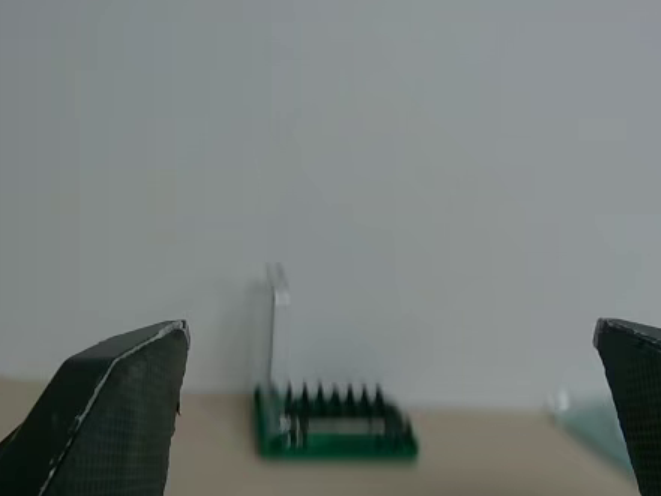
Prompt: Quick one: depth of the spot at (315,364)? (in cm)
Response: 64 cm

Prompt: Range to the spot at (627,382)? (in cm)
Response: 9 cm

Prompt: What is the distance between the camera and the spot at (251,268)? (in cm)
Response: 60 cm

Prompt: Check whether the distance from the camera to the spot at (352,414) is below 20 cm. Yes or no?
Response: no

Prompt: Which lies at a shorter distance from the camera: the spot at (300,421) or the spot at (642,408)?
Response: the spot at (642,408)

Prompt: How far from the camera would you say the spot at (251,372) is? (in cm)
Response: 63 cm

